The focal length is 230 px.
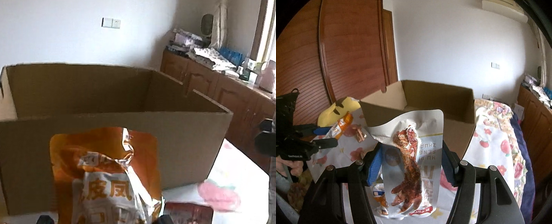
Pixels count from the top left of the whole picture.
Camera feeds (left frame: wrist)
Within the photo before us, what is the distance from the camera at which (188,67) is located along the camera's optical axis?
204.9 cm

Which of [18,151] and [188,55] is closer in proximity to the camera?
[18,151]

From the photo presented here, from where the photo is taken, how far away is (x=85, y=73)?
0.44 metres

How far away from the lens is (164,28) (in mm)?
2246

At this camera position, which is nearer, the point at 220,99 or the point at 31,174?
the point at 31,174

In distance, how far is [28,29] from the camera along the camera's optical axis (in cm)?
167.8

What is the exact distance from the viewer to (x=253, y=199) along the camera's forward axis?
0.35 m

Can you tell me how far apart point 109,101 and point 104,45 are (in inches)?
66.48

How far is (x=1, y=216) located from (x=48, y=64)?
27.8 cm

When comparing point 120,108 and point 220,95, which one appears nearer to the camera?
point 120,108

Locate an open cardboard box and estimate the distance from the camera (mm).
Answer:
[27,162], 203 mm

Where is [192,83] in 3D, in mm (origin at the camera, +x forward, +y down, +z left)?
(2020, -258, -477)

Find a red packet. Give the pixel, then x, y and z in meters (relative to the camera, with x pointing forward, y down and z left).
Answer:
(188,220), at (0.264, 0.132, -0.067)

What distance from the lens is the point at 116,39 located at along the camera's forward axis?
6.836ft

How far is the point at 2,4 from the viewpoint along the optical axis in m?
1.48

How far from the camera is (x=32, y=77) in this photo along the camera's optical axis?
391 mm

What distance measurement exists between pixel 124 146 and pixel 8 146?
11.9 cm

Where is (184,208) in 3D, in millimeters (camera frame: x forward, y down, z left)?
(275, 120, -62)

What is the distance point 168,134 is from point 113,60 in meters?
1.97
